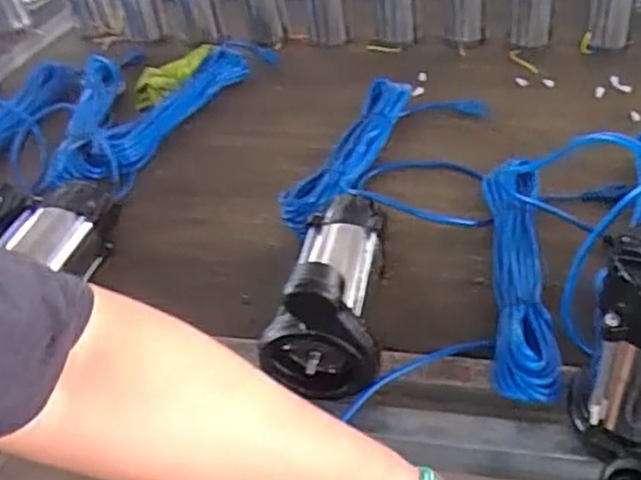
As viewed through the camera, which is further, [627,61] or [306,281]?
[627,61]

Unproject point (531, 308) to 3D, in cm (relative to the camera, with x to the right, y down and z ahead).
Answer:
(22.4, 7.3, 67.8)

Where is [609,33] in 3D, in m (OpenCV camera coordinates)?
(0.537, -0.385, 1.142)

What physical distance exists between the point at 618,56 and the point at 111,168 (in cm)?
92.3

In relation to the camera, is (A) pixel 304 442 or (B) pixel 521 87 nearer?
(A) pixel 304 442

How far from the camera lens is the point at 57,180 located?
1.057 meters

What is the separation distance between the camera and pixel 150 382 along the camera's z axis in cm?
39.0

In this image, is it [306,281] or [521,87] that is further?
[521,87]

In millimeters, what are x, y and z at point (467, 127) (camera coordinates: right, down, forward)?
(241, -185, 1039)

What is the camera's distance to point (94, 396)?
383mm

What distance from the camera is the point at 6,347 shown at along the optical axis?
0.314 metres

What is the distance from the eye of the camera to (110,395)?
0.385 metres

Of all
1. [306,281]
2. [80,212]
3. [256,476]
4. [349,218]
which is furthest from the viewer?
[80,212]

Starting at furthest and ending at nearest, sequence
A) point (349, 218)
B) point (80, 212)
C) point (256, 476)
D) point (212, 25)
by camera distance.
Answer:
1. point (212, 25)
2. point (80, 212)
3. point (349, 218)
4. point (256, 476)

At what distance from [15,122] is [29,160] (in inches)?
2.65

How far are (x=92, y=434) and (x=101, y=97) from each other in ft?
3.391

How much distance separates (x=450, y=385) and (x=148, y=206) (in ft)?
1.805

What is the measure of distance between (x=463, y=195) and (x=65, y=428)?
0.694 meters

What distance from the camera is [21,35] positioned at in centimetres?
165.1

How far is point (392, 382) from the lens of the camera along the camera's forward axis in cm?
70.8

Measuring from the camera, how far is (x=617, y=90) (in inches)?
41.51

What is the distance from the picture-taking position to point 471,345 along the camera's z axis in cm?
71.2

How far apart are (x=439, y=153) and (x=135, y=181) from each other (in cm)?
47.3
